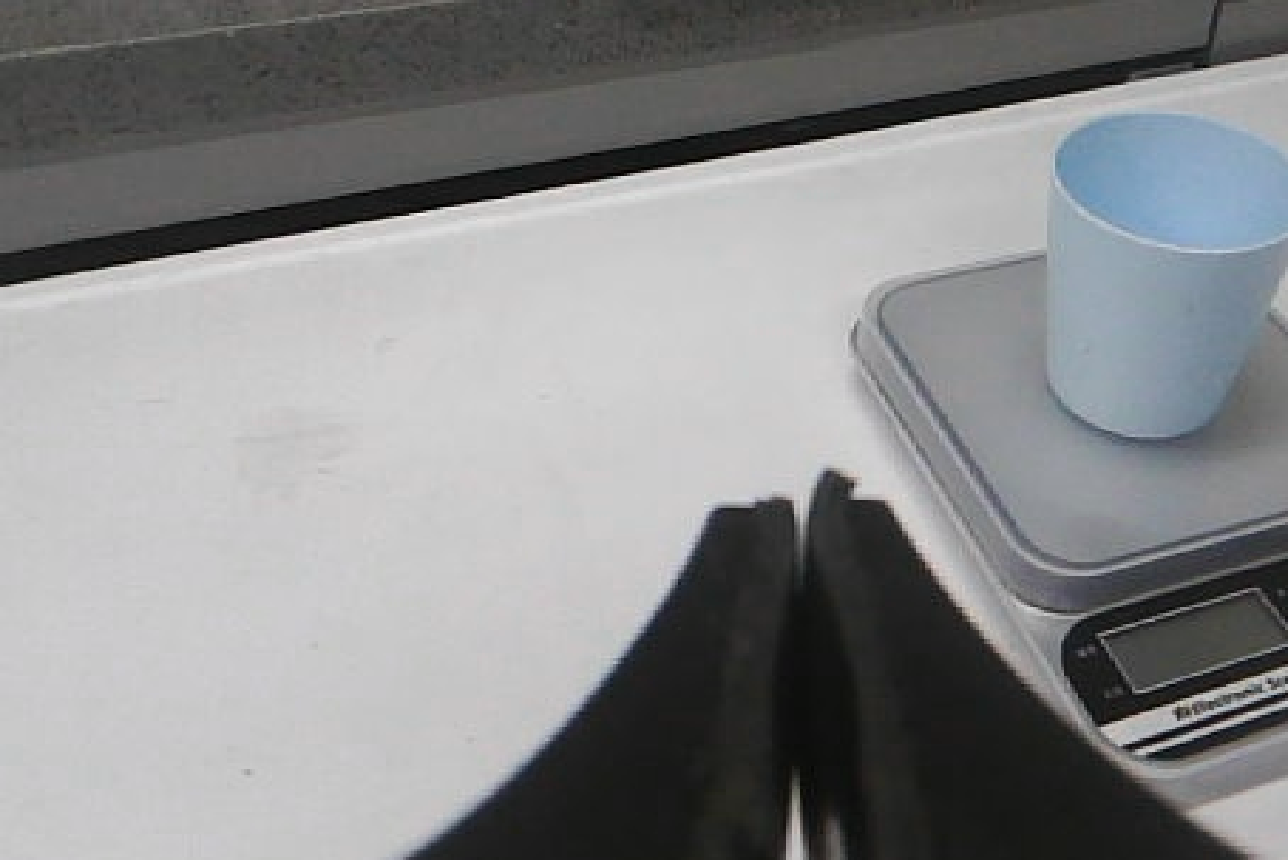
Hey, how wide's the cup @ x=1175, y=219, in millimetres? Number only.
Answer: 65
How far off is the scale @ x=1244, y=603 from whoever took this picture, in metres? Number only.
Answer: 0.409
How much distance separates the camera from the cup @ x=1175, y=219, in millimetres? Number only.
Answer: 442
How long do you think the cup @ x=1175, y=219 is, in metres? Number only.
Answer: 0.100
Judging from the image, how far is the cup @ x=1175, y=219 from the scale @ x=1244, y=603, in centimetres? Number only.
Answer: 11.9
